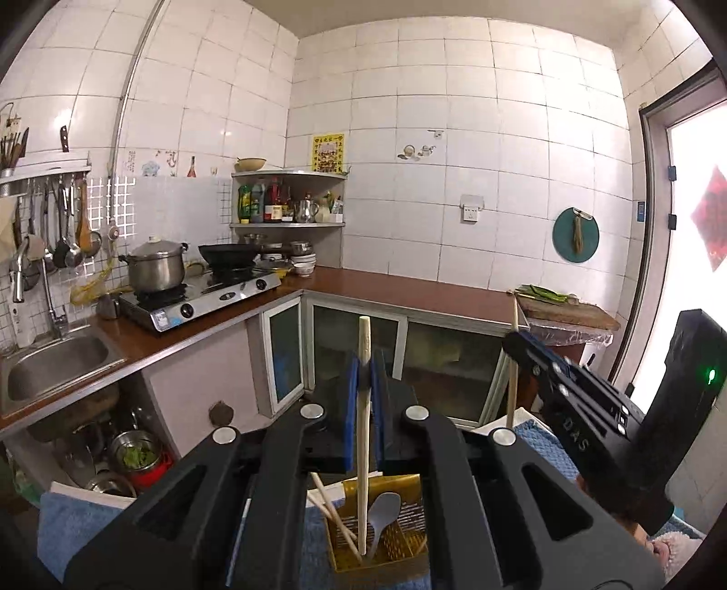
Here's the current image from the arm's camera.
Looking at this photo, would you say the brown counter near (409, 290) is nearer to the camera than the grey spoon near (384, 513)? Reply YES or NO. NO
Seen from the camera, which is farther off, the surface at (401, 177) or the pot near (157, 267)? the surface at (401, 177)
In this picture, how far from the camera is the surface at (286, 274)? 1.70 m
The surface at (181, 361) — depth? 0.82 m
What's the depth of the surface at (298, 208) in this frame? 1.68 m
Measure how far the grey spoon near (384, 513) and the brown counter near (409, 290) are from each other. 1.34 m
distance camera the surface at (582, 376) 0.15 m
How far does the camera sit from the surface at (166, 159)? 1.05 m
